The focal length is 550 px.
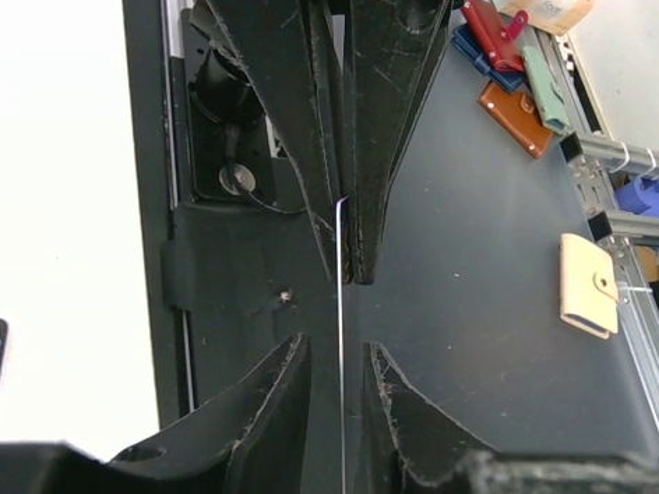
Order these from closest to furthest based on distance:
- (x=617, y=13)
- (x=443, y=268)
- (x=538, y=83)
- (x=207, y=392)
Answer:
(x=207, y=392) < (x=443, y=268) < (x=538, y=83) < (x=617, y=13)

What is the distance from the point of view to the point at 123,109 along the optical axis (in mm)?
453

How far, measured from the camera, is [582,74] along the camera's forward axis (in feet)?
8.044

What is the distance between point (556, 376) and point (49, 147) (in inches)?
19.61

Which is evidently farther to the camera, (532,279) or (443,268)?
(532,279)

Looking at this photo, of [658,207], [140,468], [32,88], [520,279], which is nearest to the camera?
[140,468]

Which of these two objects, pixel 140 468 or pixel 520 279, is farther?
pixel 520 279

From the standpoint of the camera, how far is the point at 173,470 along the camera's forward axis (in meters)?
0.061

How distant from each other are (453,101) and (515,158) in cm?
10.4

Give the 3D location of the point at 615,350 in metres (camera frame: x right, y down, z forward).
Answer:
(0.327, 0.119, 0.605)

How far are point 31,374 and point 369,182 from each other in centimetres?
30.0

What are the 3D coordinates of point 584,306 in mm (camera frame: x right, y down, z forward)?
(276, 64, 578)

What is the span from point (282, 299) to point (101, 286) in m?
0.133

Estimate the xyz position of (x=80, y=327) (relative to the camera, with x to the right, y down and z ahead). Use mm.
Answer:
(-164, 53, 364)

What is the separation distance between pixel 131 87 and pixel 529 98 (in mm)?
493

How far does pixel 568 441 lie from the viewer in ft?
1.679

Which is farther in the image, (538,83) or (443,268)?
(538,83)

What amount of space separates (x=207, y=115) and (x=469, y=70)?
14.87 inches

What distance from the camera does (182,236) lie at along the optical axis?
428 millimetres

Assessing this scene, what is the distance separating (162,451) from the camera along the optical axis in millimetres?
73

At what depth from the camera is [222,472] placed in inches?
2.46

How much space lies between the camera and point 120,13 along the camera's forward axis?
1.622 feet

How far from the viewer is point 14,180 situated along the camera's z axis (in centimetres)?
38.8
